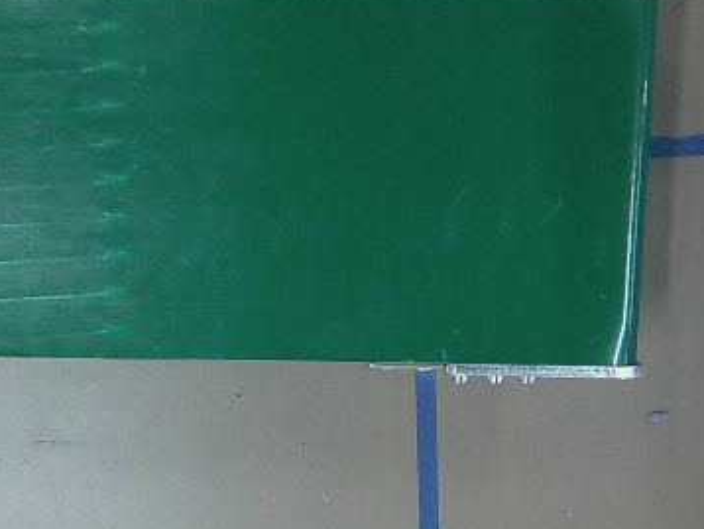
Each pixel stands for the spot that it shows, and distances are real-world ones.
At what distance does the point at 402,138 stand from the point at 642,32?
10.1 centimetres

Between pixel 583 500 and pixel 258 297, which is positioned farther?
pixel 583 500

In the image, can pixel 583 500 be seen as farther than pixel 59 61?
Yes

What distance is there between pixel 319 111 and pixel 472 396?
0.537ft

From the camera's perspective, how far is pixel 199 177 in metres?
0.361

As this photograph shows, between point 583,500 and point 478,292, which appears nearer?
point 478,292

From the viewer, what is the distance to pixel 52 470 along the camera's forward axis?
0.436 m

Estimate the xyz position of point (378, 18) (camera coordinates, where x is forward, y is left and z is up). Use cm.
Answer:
(35.8, -1.0, 9.5)

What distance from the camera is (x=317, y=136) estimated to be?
0.362 m

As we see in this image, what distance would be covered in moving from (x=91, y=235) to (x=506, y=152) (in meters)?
0.168

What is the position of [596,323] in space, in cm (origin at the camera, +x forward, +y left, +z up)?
(36.9, -9.9, -2.4)

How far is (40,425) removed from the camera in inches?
17.07

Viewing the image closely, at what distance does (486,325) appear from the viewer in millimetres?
368

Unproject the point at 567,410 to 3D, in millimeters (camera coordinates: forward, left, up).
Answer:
(443, -105, -71)

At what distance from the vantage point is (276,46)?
358mm

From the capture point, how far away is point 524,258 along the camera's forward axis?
0.367m

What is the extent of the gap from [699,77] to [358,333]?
8.05 inches

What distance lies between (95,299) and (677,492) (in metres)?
0.294

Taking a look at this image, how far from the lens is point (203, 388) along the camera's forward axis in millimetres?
435

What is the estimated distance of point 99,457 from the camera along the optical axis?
436 millimetres

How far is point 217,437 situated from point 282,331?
0.099m
